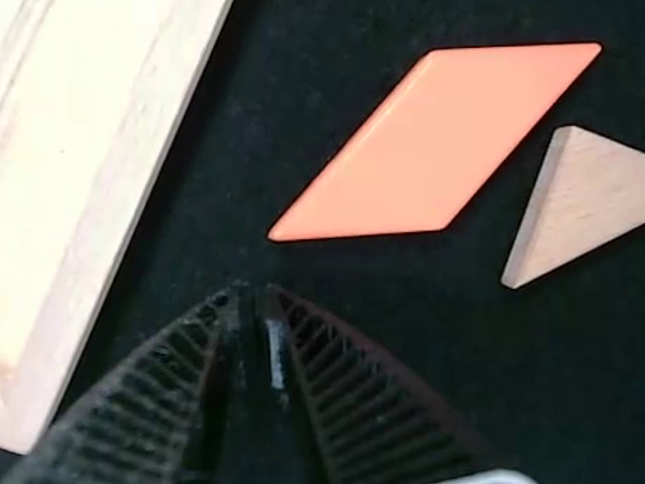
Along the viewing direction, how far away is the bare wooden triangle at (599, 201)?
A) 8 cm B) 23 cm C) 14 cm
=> C)
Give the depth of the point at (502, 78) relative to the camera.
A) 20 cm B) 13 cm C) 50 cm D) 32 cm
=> B)
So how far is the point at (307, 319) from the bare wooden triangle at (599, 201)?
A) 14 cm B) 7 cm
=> B)
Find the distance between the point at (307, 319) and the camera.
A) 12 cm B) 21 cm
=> A)
